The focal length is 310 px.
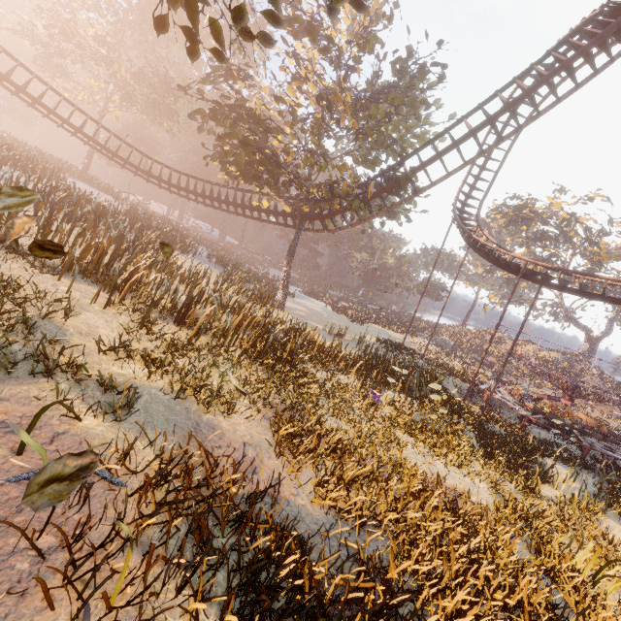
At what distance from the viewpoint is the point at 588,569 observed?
646 cm

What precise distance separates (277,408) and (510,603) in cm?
455

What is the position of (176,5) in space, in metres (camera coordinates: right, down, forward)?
(-2.43, -5.52, 5.62)

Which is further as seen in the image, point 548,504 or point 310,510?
point 548,504

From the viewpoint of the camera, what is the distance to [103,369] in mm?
5082

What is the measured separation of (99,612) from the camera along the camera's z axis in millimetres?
2211

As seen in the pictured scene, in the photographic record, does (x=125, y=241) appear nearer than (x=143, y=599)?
No

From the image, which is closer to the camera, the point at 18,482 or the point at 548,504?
the point at 18,482

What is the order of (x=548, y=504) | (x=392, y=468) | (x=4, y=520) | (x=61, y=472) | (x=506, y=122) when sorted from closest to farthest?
1. (x=61, y=472)
2. (x=4, y=520)
3. (x=392, y=468)
4. (x=548, y=504)
5. (x=506, y=122)

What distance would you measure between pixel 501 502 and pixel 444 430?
3915 millimetres

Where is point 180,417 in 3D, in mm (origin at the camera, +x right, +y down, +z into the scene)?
(-2052, 1698, 4918)

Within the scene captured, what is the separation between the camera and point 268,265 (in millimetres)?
74500

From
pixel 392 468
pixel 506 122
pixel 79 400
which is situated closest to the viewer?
pixel 79 400

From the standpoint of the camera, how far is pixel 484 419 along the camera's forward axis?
19.7m

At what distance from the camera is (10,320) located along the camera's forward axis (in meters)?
4.99

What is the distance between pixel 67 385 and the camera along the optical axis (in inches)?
168

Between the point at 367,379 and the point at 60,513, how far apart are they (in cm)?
1364

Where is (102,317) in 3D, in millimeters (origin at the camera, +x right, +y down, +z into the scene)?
(-4640, 162, 6922)

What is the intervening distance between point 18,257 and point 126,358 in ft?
14.8

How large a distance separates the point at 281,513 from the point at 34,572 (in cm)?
254

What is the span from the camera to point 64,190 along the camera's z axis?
563 inches

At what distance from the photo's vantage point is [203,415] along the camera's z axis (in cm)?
529

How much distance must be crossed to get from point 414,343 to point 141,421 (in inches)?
1362
